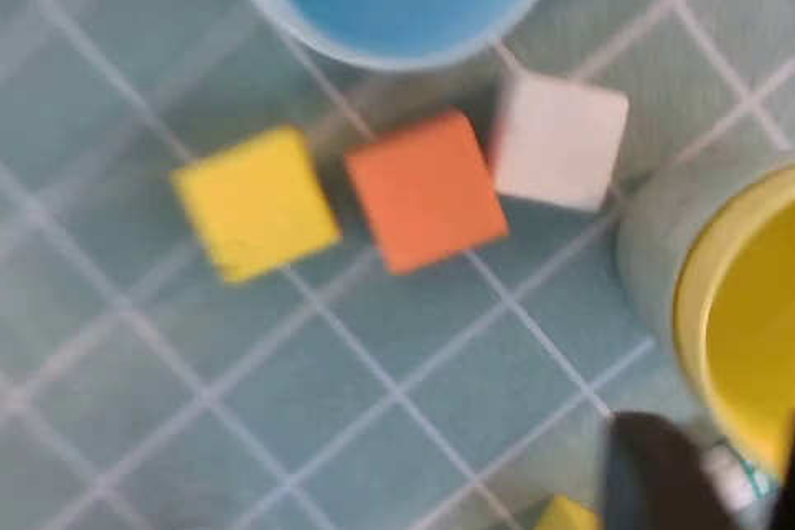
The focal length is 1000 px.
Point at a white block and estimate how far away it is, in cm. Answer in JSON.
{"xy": [558, 131], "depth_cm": 29.1}
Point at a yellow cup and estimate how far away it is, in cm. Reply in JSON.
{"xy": [774, 288], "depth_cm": 30.5}
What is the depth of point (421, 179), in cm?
28.4
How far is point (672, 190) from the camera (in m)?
0.292
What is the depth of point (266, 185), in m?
0.285
